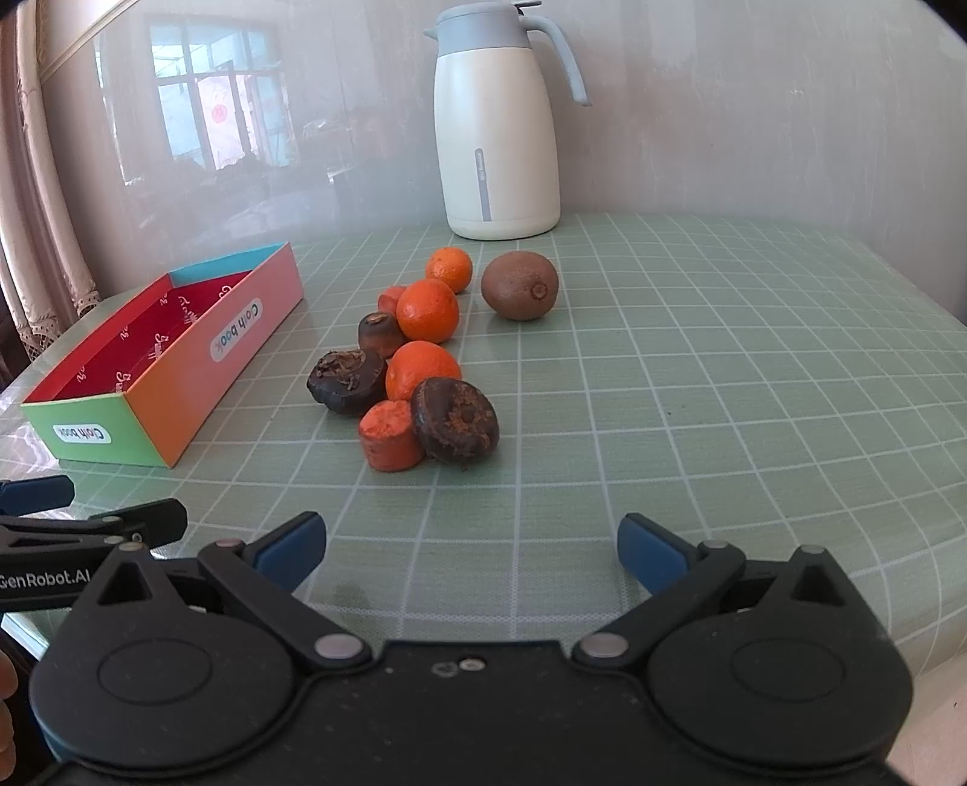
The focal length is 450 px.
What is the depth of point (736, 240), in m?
0.401
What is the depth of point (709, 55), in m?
0.364
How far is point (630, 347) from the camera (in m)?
0.261
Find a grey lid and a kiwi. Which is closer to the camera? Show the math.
Grey lid: pixel (483, 29), depth ≈ 31.4 cm
Kiwi: pixel (520, 285), depth ≈ 27.2 cm
Depths: 27.2 < 31.4
Answer: kiwi
